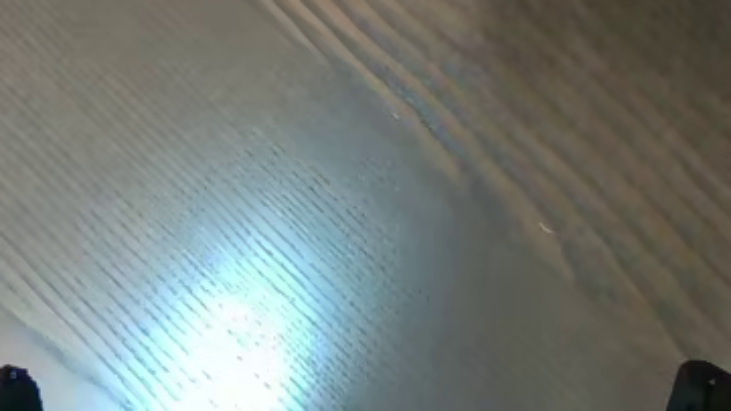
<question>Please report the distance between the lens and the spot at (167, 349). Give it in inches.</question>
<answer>12.2</answer>
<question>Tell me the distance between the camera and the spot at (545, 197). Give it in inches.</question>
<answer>11.1</answer>
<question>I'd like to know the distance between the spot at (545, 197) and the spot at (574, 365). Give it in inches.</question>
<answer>2.9</answer>
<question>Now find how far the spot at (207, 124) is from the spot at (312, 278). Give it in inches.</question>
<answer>3.3</answer>
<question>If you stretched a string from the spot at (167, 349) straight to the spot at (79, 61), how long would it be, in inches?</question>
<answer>5.5</answer>
